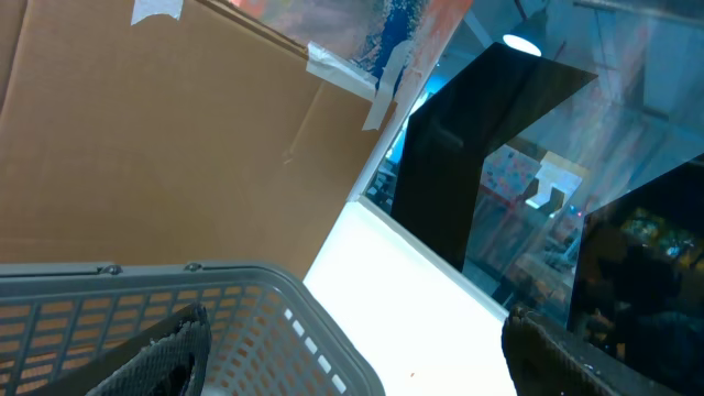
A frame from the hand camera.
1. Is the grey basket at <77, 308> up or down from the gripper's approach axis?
down
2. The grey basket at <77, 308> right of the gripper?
no
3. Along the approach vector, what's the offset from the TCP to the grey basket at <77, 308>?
230mm
